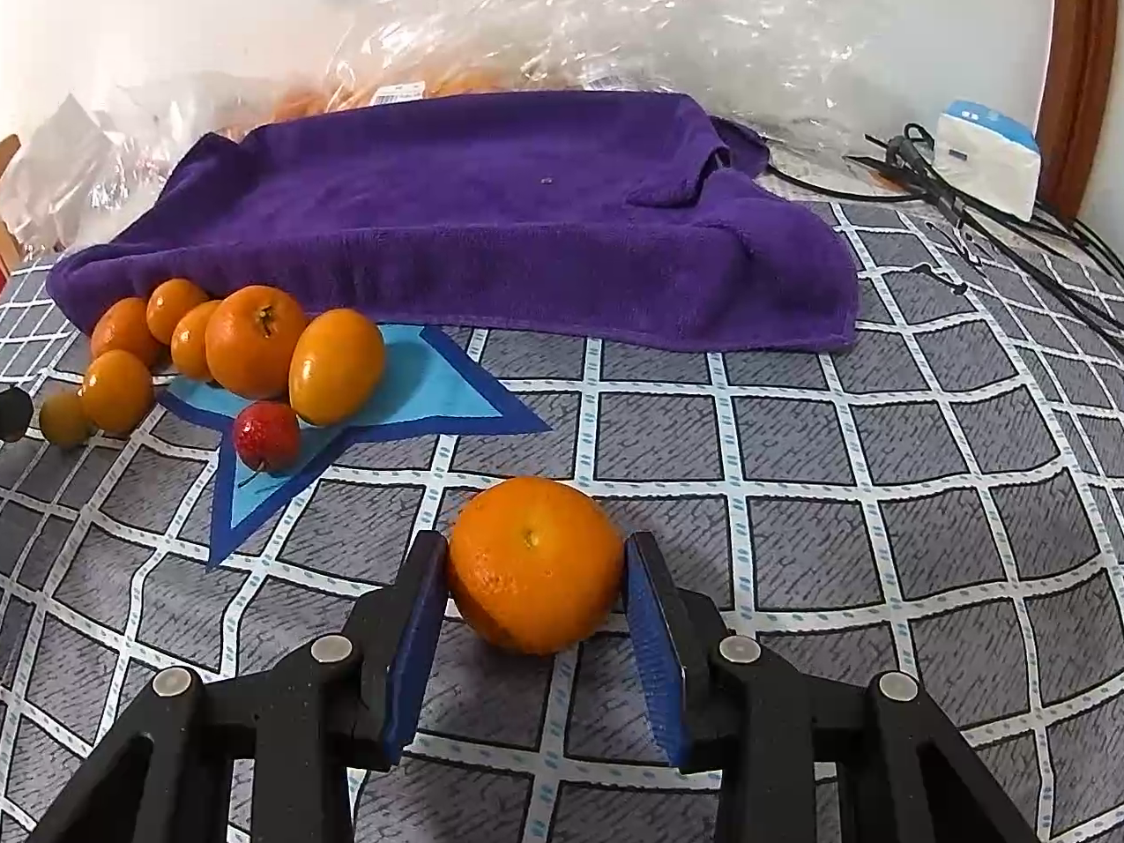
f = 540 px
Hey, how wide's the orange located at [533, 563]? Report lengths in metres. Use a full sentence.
The orange located at [533, 563] has a width of 0.036 metres.
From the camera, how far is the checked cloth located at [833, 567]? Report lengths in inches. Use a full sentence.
Looking through the camera, the checked cloth located at [833, 567] is about 4.8 inches away.
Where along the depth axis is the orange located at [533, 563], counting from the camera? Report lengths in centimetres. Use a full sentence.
Relative to the camera, the orange located at [533, 563] sits at a depth of 10.2 centimetres.
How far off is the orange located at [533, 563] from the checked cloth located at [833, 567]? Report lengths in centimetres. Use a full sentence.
In the real scene, the checked cloth located at [833, 567] and the orange located at [533, 563] are separated by 8.2 centimetres, point to point.
